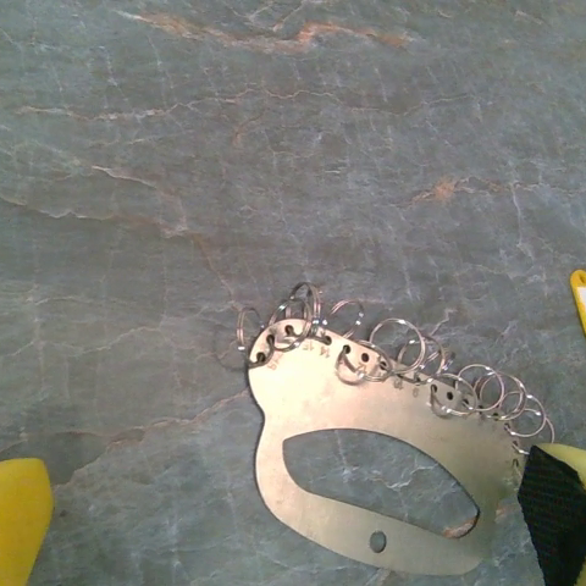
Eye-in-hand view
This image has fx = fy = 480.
Operator: With fingertips that can travel 24 in in a straight line, would the gripper manage to reach the yellow tag?
(A) Yes
(B) No
Robot: (A) Yes
Operator: From the camera's view, is the grey holed metal strip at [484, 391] to the left of my hand?
(A) No
(B) Yes
Robot: (A) No
Operator: If the robot picked up the grey holed metal strip and carried it over to the yellow tag, would it move up or down in the image?
(A) down
(B) up
Robot: (B) up
